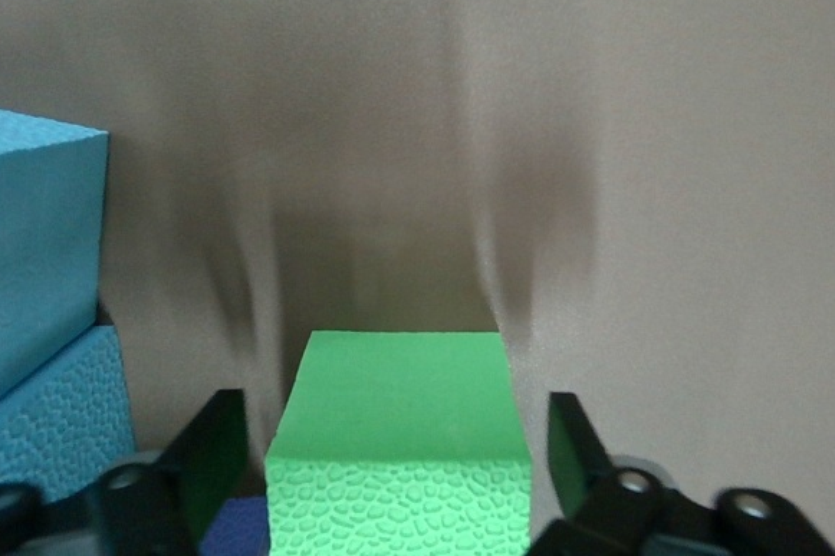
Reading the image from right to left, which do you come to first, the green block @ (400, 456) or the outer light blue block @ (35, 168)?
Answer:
the green block
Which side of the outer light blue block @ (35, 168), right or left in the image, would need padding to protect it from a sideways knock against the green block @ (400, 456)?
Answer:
right
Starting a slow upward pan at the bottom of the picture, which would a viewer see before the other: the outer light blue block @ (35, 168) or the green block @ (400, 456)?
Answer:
the green block
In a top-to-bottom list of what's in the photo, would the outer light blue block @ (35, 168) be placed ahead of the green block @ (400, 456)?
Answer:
yes
